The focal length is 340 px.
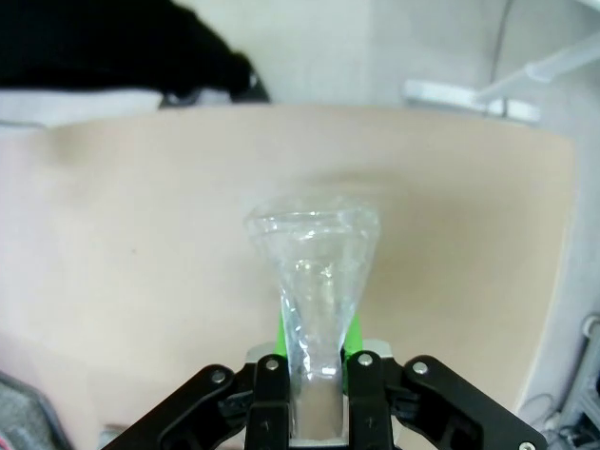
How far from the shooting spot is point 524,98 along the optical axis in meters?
0.92

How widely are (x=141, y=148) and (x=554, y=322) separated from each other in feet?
4.65

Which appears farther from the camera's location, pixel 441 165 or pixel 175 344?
pixel 175 344

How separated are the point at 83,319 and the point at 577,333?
5.098 feet

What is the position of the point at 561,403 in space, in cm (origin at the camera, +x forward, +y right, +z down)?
(106.5, 116.1, 78.0)

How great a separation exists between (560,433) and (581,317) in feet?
1.63

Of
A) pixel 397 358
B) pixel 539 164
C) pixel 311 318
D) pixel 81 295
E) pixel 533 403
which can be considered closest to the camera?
pixel 311 318

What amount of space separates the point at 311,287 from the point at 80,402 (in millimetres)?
317

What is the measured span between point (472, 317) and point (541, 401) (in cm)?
143.6

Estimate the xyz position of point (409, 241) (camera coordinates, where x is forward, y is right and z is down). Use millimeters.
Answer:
(208, 68, 10)

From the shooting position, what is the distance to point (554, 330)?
40.78 inches

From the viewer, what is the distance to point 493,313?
208 mm

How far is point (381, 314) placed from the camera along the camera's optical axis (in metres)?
0.22

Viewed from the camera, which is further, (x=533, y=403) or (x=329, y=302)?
(x=533, y=403)

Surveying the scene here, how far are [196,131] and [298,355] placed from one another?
0.16 meters

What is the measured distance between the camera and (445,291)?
0.21m

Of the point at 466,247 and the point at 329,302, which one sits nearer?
the point at 329,302

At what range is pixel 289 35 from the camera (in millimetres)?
1037

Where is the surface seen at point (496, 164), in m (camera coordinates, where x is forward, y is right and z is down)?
(0.192, 0.124, -0.039)

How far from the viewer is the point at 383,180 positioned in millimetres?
203

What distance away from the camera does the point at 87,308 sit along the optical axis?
0.25m

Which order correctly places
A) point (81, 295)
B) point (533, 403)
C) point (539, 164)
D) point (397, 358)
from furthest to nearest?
point (533, 403), point (81, 295), point (397, 358), point (539, 164)

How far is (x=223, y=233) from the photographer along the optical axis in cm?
22.1
